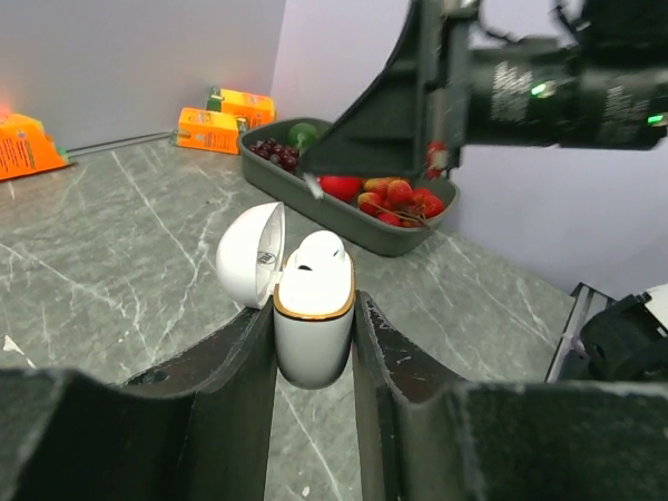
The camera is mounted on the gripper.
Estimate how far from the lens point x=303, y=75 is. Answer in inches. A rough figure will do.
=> 35 in
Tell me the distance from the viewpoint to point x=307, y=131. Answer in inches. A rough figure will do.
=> 32 in
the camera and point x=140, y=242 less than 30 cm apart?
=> no
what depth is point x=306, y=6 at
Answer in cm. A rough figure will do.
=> 82 cm
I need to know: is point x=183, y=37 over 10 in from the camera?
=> yes
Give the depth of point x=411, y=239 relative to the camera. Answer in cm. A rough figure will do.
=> 62 cm
